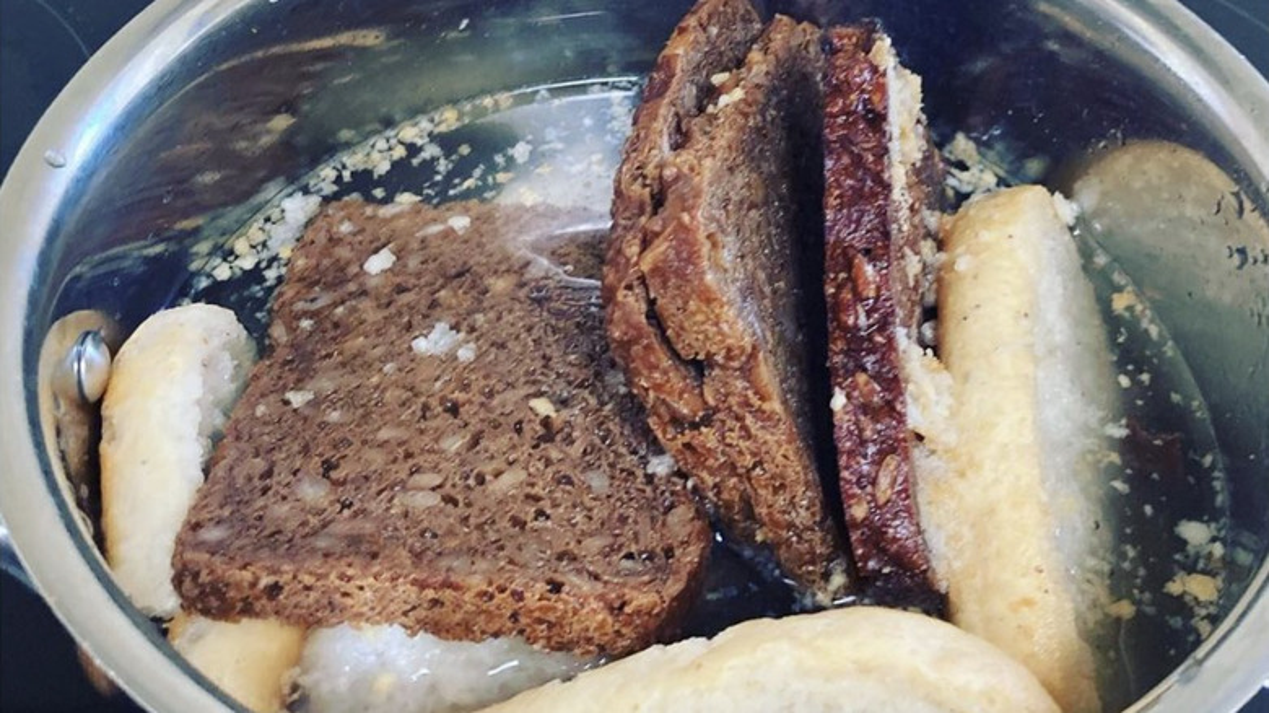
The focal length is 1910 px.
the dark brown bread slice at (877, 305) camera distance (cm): 33.9
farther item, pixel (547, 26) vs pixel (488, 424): pixel (547, 26)
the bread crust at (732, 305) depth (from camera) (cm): 32.6
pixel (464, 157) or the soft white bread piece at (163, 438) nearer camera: soft white bread piece at (163, 438)
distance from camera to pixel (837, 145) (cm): 34.6
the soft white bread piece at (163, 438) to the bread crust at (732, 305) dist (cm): 11.5
